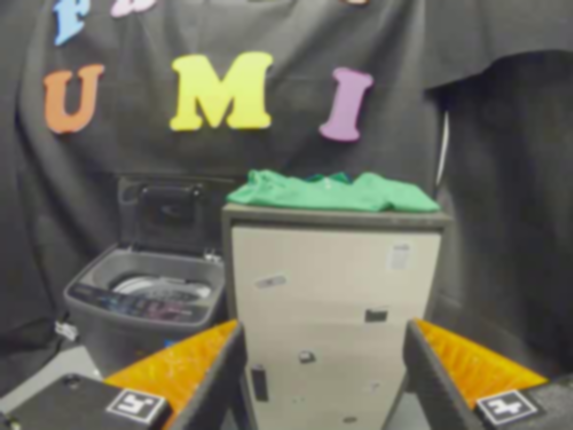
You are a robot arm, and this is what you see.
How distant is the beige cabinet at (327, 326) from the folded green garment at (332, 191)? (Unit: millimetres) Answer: 311 mm
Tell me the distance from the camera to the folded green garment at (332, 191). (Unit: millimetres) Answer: 653 mm
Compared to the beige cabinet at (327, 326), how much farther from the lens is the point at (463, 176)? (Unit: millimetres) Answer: 343 mm
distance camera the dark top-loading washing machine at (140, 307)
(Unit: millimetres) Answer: 636 mm
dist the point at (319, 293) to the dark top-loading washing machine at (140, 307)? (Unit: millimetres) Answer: 395 mm
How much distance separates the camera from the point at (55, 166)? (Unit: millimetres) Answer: 1103 mm
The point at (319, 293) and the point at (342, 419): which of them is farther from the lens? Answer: the point at (342, 419)
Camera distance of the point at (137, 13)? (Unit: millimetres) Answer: 909 mm
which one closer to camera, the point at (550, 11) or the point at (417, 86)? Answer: the point at (550, 11)
